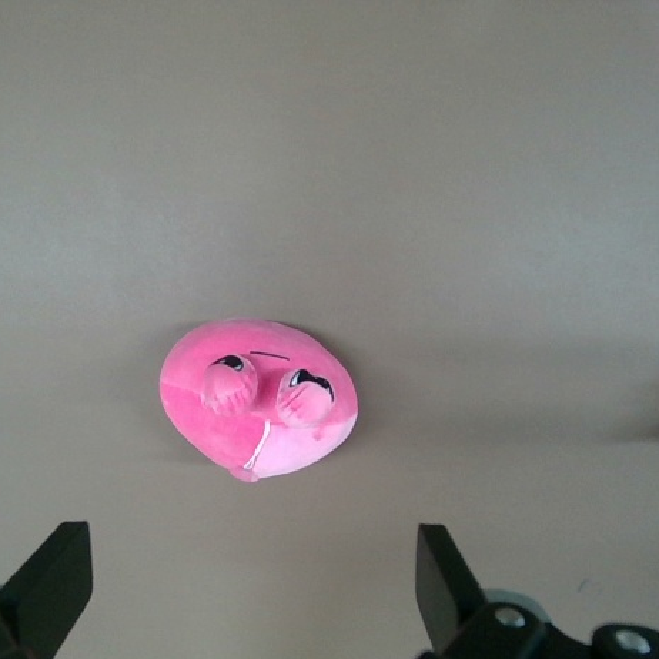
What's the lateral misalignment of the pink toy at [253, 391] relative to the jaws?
Left: 0.7 inches
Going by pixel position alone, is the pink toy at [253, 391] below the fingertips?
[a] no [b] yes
a
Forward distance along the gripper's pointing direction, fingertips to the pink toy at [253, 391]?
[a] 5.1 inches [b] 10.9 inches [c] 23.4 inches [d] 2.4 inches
b
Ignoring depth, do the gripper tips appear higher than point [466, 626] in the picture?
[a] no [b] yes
b
